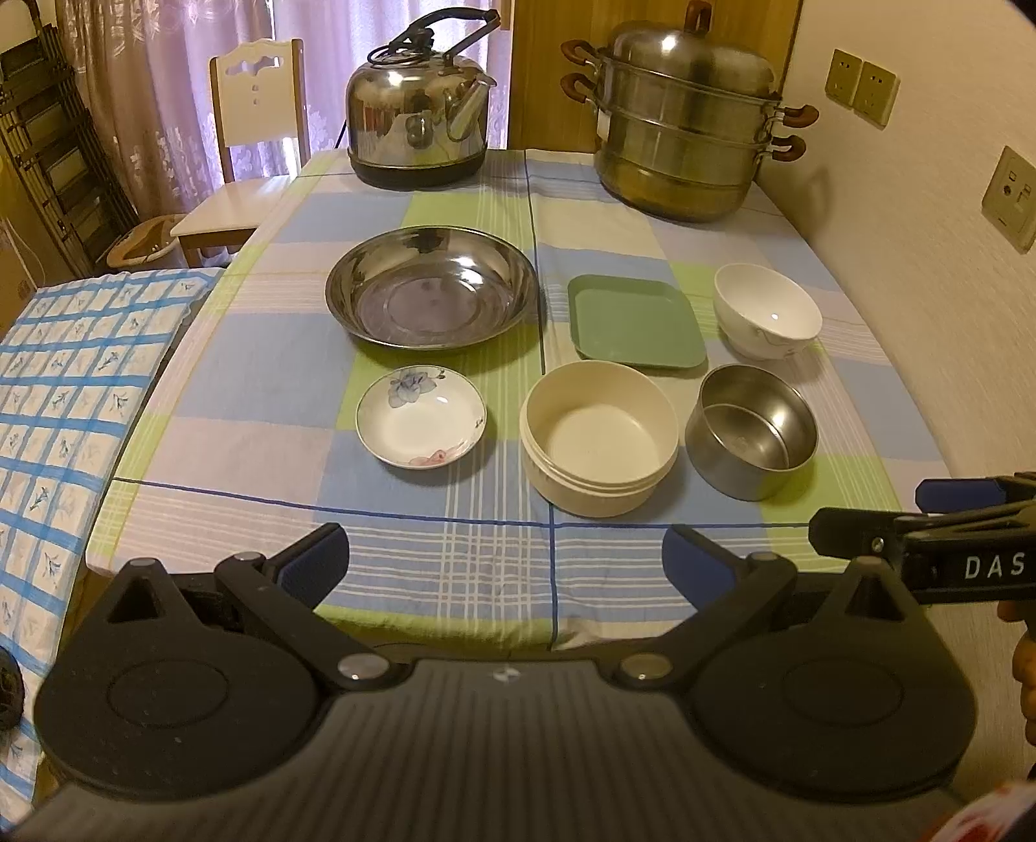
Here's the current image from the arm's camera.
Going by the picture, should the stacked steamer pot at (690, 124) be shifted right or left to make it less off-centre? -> left
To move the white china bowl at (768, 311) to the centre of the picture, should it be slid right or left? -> left
